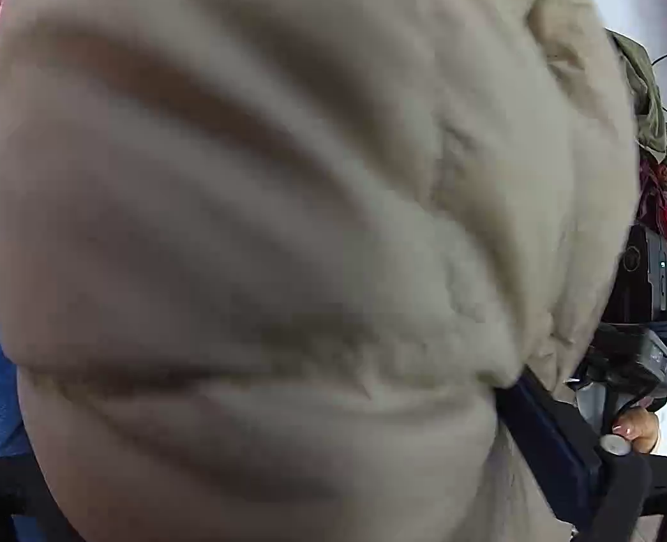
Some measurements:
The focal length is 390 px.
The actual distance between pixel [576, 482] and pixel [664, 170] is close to 72.2 cm.
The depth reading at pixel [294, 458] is 6.2 cm.
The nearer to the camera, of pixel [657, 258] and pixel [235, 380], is pixel [235, 380].
